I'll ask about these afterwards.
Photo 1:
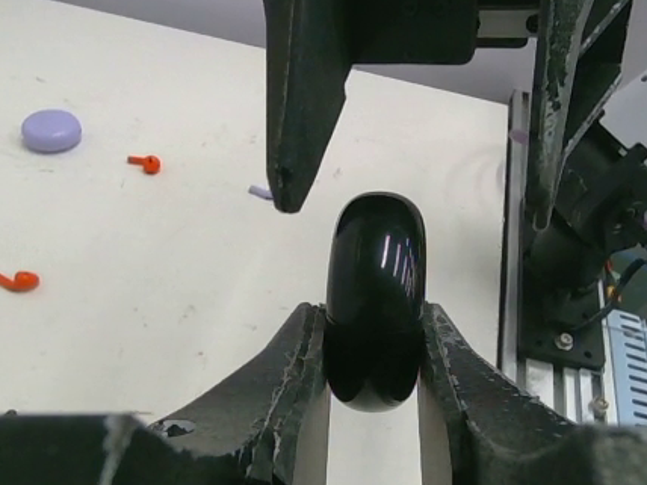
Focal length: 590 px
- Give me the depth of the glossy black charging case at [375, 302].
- 0.12 m
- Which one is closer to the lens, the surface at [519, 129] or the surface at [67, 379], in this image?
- the surface at [67, 379]
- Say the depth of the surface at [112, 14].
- 0.76 m
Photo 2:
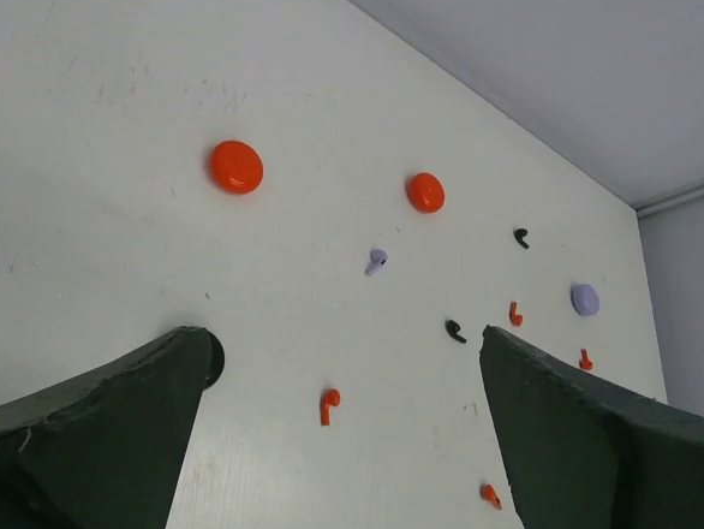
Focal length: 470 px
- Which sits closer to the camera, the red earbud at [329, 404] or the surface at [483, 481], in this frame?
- the red earbud at [329, 404]
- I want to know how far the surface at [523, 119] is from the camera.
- 0.79 m
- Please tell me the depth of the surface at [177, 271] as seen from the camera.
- 0.37 m
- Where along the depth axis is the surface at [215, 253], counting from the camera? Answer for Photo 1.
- 0.50 m
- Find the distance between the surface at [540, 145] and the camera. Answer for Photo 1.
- 0.12 m
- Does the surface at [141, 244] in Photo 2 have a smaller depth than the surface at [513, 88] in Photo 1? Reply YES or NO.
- YES
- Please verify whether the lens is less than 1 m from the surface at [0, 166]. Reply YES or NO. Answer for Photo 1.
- YES
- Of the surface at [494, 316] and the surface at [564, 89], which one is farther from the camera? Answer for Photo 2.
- the surface at [564, 89]
